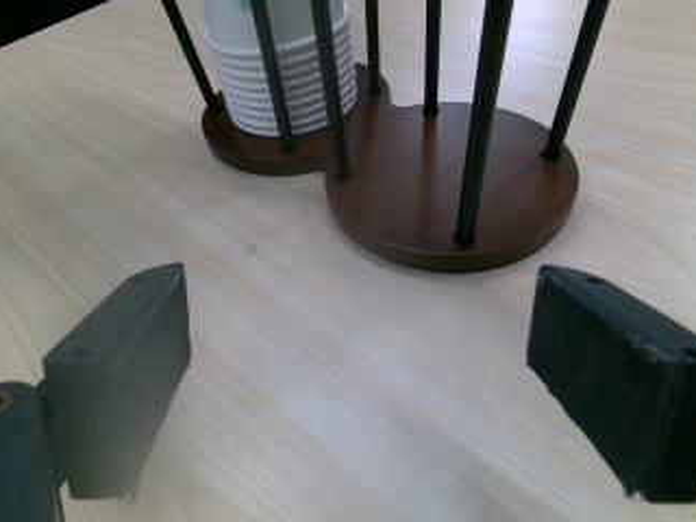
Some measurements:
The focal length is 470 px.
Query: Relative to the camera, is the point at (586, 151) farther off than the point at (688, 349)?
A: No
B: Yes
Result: B: Yes
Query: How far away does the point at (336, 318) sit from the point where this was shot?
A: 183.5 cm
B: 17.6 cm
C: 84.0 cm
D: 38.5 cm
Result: B: 17.6 cm
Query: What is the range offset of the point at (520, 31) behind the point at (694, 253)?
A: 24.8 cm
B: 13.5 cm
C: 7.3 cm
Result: B: 13.5 cm
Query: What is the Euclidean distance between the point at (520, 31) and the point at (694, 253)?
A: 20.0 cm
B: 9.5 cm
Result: A: 20.0 cm
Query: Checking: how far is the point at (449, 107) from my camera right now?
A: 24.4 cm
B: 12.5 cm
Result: A: 24.4 cm
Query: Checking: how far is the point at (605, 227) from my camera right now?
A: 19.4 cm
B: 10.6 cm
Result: A: 19.4 cm
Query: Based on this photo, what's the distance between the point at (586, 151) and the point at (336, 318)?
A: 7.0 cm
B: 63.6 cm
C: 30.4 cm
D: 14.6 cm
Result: D: 14.6 cm
